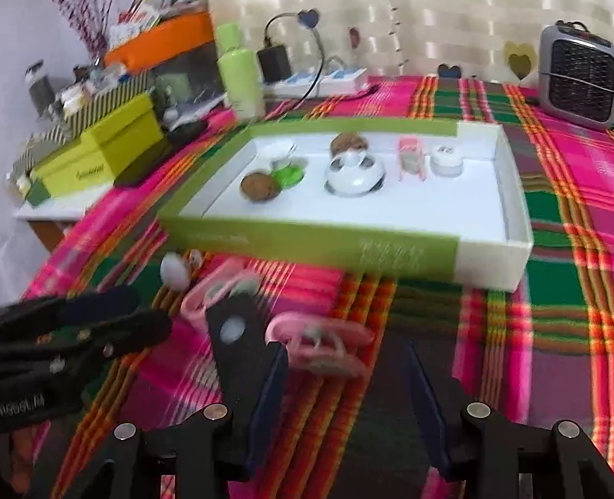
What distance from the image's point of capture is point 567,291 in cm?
13.1

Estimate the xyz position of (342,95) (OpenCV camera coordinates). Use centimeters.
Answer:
(4.8, -23.2, 43.2)

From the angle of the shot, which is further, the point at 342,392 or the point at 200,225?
the point at 200,225

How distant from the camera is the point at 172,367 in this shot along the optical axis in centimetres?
16.0

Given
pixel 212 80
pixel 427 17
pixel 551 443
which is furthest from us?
pixel 212 80

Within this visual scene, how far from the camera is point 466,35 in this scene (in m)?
0.403

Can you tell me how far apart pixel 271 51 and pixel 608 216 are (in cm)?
50.9

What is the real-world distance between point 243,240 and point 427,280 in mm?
113

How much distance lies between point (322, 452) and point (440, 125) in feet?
0.807

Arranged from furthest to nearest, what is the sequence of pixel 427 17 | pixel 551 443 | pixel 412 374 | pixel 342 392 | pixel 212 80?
pixel 212 80 → pixel 427 17 → pixel 342 392 → pixel 412 374 → pixel 551 443

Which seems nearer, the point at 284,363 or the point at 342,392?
the point at 284,363

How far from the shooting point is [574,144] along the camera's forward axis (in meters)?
0.240

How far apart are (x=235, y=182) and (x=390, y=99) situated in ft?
0.816

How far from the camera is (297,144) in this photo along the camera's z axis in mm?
294

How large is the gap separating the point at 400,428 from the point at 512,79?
592 mm

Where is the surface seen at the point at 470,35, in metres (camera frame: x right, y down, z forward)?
(0.267, -0.382, 0.399)

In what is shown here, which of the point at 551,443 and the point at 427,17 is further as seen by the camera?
the point at 427,17

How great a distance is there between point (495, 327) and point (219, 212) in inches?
8.71

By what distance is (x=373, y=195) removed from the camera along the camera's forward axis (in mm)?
228

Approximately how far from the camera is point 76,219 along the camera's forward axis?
42.2cm

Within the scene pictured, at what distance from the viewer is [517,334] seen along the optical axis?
12.5 cm

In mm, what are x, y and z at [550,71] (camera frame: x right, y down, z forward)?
(288, -231, 256)

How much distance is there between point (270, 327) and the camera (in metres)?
0.143
